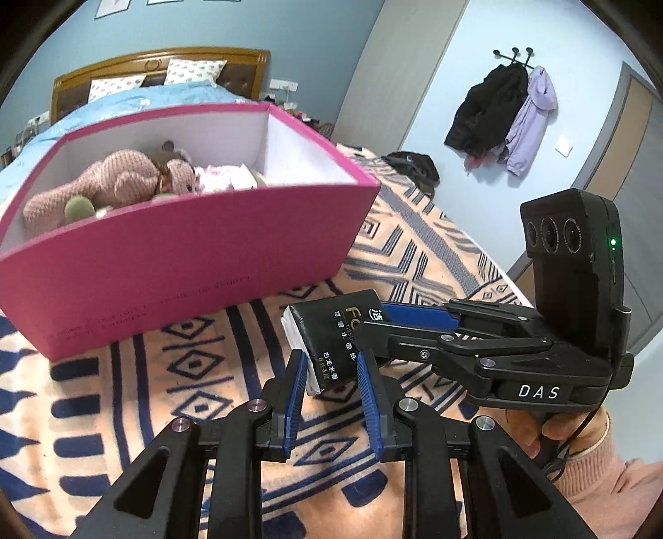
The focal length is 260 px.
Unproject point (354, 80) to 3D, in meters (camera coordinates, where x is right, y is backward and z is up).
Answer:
(0.182, -1.704, 1.907)

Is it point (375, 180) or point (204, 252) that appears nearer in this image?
point (204, 252)

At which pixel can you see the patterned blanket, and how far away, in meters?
[124, 386], 0.122 meters

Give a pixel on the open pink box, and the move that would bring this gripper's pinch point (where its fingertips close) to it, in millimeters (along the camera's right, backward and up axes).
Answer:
(187, 265), offset (-88, -3, 51)

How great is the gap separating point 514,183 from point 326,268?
4.650ft

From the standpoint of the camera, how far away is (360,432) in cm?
16.3

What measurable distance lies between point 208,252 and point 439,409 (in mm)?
214

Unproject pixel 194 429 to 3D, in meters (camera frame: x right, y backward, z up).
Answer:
(-0.045, -0.064, -0.044)

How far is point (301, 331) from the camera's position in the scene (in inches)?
4.91

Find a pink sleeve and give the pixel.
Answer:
[595, 466]

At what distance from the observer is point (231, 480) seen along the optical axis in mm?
47

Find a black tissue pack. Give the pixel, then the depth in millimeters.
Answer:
(332,332), 130 millimeters

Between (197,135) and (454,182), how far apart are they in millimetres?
1544

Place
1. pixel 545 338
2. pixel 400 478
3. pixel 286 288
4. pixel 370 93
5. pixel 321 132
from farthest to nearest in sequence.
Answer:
pixel 321 132
pixel 370 93
pixel 286 288
pixel 400 478
pixel 545 338

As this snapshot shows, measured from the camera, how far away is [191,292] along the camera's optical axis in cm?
15.4

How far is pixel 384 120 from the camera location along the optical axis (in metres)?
1.633

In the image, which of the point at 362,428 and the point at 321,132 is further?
the point at 321,132

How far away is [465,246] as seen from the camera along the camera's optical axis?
40.2 centimetres

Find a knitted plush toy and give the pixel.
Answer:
(116,178)

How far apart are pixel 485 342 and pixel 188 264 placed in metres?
0.166

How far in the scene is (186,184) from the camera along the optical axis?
19.2 centimetres

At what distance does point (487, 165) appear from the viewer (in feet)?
3.783
